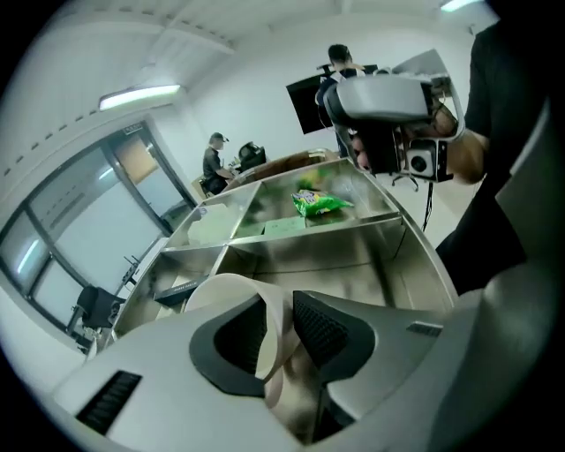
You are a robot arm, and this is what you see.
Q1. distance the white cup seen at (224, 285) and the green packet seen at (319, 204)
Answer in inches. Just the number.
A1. 8.3

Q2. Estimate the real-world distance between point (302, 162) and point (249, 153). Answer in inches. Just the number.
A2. 79.3

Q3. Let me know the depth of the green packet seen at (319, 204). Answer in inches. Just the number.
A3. 9.9

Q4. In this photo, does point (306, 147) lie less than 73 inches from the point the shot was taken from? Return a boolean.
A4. false

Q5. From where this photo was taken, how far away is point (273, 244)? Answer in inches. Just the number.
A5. 6.5

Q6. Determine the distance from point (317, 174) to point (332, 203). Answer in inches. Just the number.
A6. 4.3

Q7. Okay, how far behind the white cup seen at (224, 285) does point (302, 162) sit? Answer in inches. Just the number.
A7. 19.1

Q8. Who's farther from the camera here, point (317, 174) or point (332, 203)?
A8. point (317, 174)

